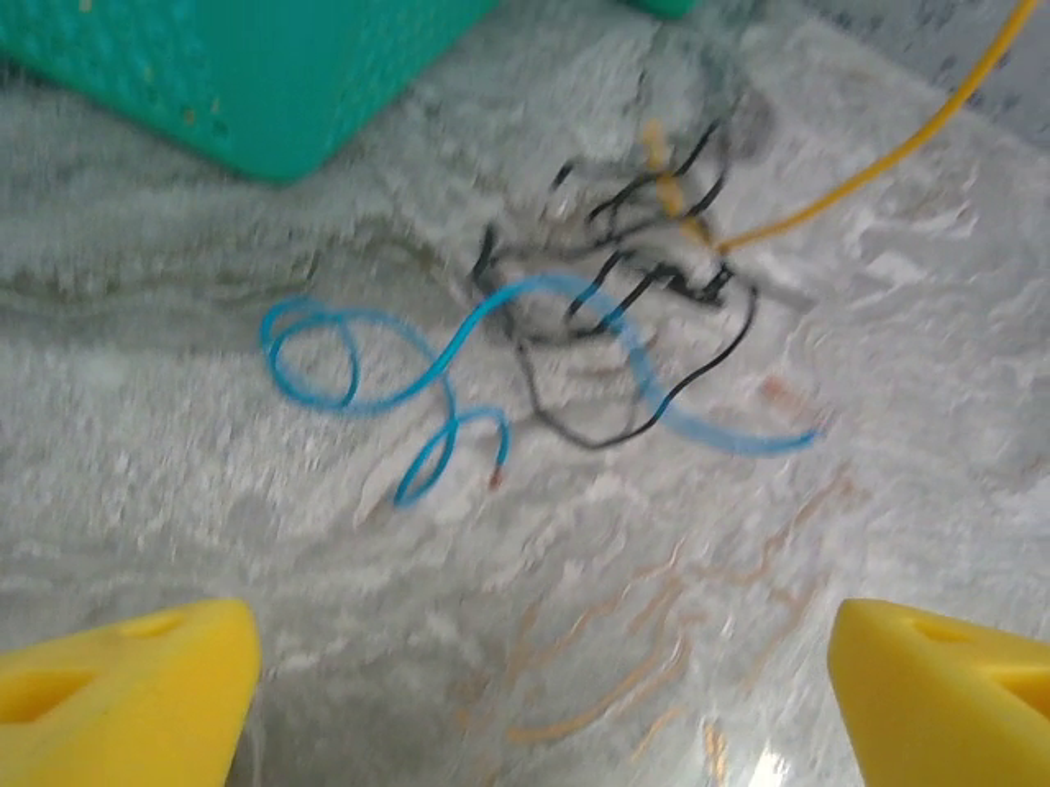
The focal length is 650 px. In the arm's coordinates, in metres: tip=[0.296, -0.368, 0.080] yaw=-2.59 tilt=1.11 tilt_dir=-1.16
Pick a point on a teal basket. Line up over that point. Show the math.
Teal basket: pixel (264, 86)
Spot straight below the gripper: (465, 715)
Offset right in the image ≈ -0.073 m
Offset up in the image ≈ 0.140 m
Image right, in the arm's axes = (cos(yaw), sin(yaw)) = (cos(-2.59), sin(-2.59)) = (-0.852, -0.524)
Image up, in the arm's axes = (-sin(yaw), cos(yaw)) = (0.524, -0.852)
Move = offset right · image right + offset up · image up = -0.073 · (-0.852, -0.524) + 0.140 · (0.524, -0.852) = (0.136, -0.081) m
Goal = tip + move = (0.296, -0.368) + (0.136, -0.081) = (0.432, -0.449) m
Distance to move = √(0.136² + (-0.081)²) = 0.158 m
Lined up before the move (within 0.02 m)? 0.158 ≥ 0.02, so no
